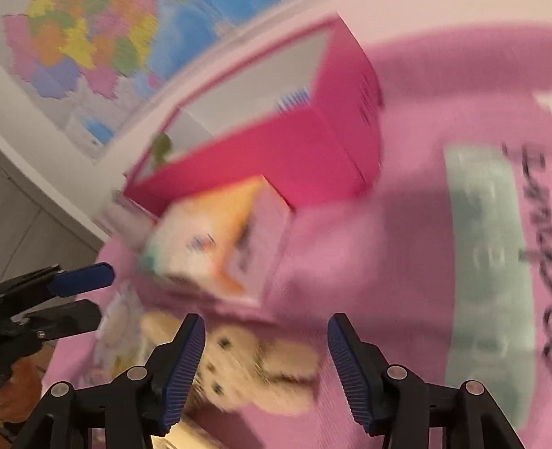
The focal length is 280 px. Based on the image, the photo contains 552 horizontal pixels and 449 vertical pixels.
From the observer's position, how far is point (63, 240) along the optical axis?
1.190 m

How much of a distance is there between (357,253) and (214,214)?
10.8 cm

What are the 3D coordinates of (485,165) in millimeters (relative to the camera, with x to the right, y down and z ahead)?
(141, -43, 146)

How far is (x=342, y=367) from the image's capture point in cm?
8.9

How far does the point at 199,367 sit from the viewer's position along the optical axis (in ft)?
0.441

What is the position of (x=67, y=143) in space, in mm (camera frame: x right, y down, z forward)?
(-687, -287, 709)

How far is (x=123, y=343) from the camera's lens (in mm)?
275

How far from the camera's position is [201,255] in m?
0.184

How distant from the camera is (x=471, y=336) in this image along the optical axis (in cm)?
10.4

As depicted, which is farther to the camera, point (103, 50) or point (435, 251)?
point (103, 50)

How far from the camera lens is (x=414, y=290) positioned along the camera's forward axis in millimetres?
139

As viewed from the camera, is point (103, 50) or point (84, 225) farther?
point (84, 225)

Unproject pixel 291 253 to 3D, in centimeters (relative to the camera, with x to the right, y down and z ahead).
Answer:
(1.2, 2.2, 21.4)

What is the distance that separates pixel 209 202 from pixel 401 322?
0.561 feet

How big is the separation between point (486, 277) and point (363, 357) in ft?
0.311

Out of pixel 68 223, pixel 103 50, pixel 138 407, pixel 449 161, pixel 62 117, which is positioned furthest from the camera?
pixel 68 223

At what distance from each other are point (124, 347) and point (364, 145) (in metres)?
0.327

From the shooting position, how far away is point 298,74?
299 millimetres

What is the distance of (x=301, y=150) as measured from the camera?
178mm

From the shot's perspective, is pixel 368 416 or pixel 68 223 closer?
pixel 368 416

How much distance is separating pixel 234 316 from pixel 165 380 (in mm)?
137

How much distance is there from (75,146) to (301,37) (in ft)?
2.651

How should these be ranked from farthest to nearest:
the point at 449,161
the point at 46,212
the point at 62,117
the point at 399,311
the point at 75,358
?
the point at 46,212, the point at 62,117, the point at 75,358, the point at 449,161, the point at 399,311
